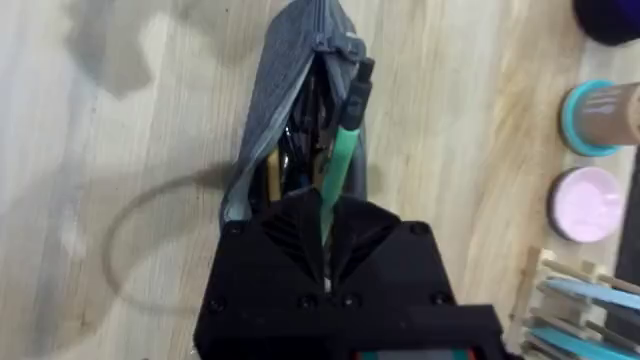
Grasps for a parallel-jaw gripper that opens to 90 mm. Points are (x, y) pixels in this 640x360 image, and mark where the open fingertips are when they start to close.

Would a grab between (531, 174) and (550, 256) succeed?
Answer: No

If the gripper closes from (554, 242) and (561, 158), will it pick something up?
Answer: No

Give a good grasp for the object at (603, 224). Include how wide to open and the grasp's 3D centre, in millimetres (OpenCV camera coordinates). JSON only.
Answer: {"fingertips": [[575, 161], [578, 244]], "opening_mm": 89, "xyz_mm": [270, 31, 390]}

